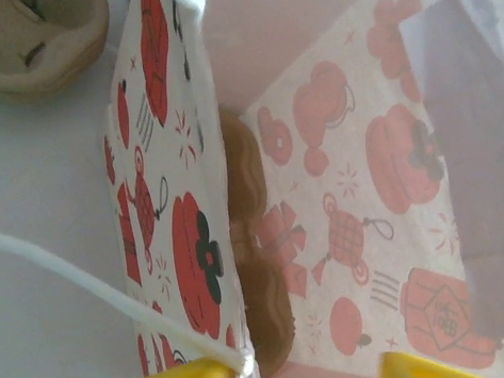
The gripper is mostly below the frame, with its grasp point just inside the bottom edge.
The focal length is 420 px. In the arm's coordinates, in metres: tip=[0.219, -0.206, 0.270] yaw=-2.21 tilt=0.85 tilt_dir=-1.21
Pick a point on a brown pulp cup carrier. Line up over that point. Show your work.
Brown pulp cup carrier: at (264, 291)
Going straight down, the gripper lands at: (125, 339)
Offset right in the image ≈ 0.095 m
Offset up in the image ≈ 0.036 m
Image right, in the arm's axes = (cos(yaw), sin(yaw)) = (cos(-2.21), sin(-2.21)) = (-0.597, -0.803)
Image up, in the arm's axes = (-sin(yaw), cos(yaw)) = (0.803, -0.597)
Move = offset right × image right + offset up × image up = 0.095 × (-0.597, -0.803) + 0.036 × (0.803, -0.597) = (-0.028, -0.098) m
New position = tip + move = (0.219, -0.206) + (-0.028, -0.098) = (0.191, -0.304) m
Length of the move = √((-0.028)² + (-0.098)²) = 0.102 m
Lined up before moving (within 0.02 m)? 0.102 ≥ 0.02, so no
